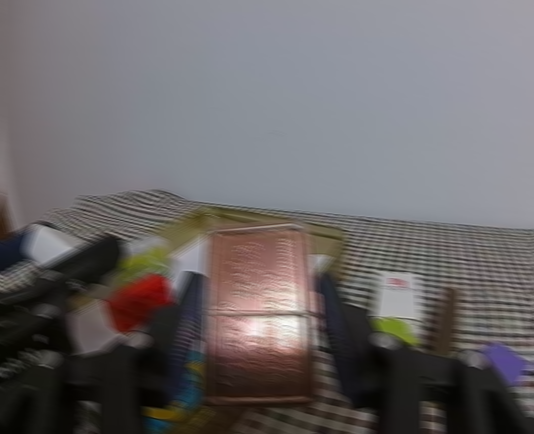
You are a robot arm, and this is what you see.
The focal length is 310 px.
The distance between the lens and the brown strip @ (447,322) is 23.1 cm.
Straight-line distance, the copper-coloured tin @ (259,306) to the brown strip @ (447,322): 21.0 cm.
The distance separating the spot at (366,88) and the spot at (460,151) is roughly 18.0 cm.
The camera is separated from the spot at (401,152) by 45.3 cm.
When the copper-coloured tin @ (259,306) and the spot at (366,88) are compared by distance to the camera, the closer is the copper-coloured tin @ (259,306).
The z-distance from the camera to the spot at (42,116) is 80.8 cm.
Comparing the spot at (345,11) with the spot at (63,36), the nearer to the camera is the spot at (345,11).
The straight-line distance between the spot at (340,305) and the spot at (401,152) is 42.2 cm.
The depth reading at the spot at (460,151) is 41.0 cm.
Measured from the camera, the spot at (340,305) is 9.7 cm away.
